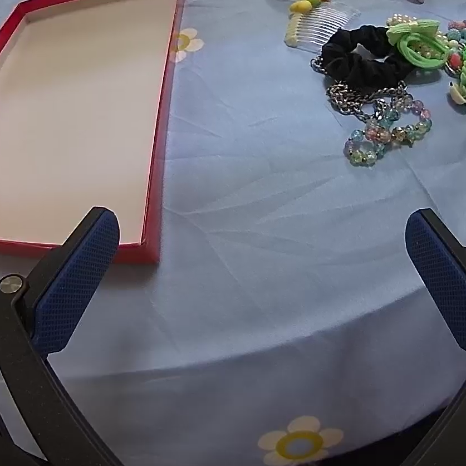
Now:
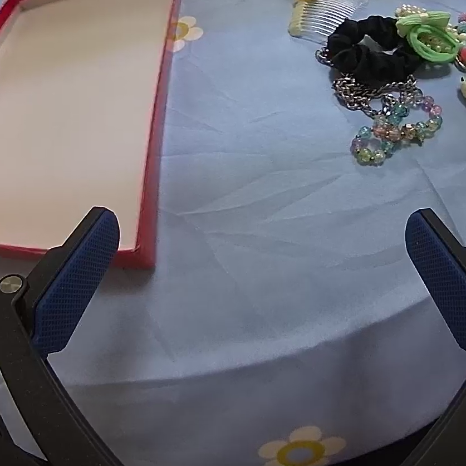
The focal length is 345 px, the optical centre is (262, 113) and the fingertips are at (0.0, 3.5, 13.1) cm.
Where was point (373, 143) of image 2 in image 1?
[365, 145]
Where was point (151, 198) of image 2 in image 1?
[156, 198]
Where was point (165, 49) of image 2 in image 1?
[168, 60]
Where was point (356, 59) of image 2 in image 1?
[348, 67]
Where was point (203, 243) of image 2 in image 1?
[204, 241]
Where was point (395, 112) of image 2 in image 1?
[386, 116]
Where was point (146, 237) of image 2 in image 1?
[151, 234]
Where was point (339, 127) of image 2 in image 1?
[333, 131]
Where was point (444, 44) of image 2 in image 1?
[434, 51]
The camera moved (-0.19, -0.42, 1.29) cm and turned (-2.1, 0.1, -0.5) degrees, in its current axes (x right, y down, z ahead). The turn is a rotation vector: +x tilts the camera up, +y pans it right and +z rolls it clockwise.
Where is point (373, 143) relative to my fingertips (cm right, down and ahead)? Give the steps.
Match in image 1: (365, 145)
Lens distortion: too large to triangulate
Depth ~ 20.0 cm
Right of the camera ~ 6.7 cm
Down from the camera ~ 1.8 cm
Offset = (right, down, depth) - fingertips = (6.7, 1.8, 20.0) - (0.0, 3.5, 13.1) = (6.7, -1.7, 6.9) cm
Would closing now pinch that exact spot? no
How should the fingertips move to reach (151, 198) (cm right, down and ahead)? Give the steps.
Match in image 1: (156, 198)
Lens distortion: small
Corrected for the turn = (156, 198) rotated by (2.1, -0.1, 0.5) degrees = (156, 184)
Disparity in y = 184 - 198 = -14 px
Pixels from centre = 184 - 113 = 71 px
Depth = (focal length * move down - pixels from centre * move ahead) / disparity = (345 * (-0.42) - 71 * 1.29) / (-14) = (-144.9 - 91.59) / (-14) = -236.49 / (-14) = 16.9 cm
Right of the camera ~ -5.8 cm
Down from the camera ~ 4.4 cm
Offset = (right, down, depth) - fingertips = (-5.8, 4.4, 16.9) - (0.0, 3.5, 13.1) = (-5.8, 0.9, 3.8) cm
Would closing now pinch that exact spot? no
